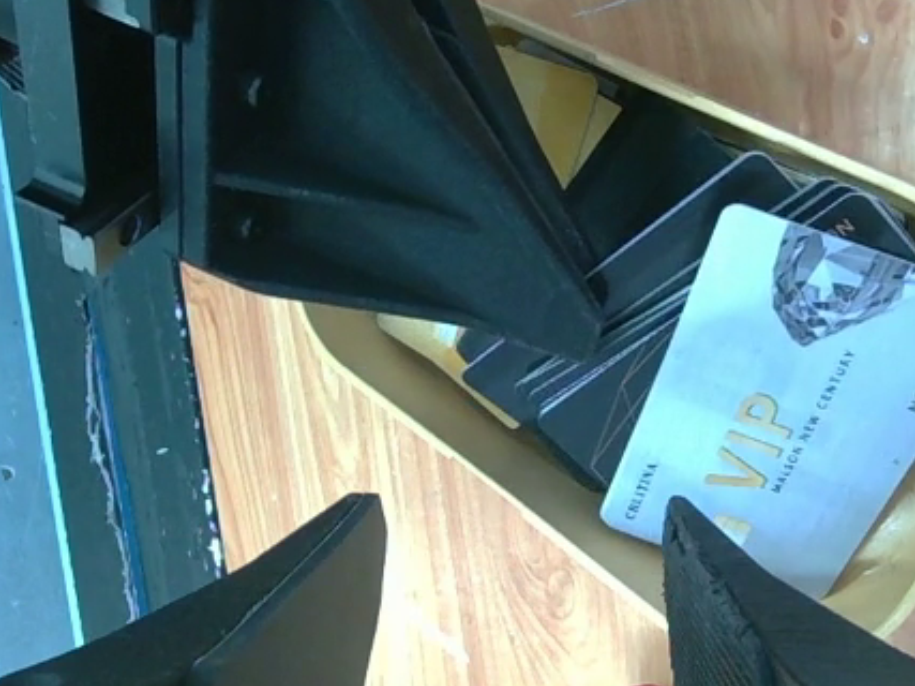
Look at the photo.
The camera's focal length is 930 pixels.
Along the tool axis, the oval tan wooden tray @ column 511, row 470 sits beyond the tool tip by 2.0 inches.
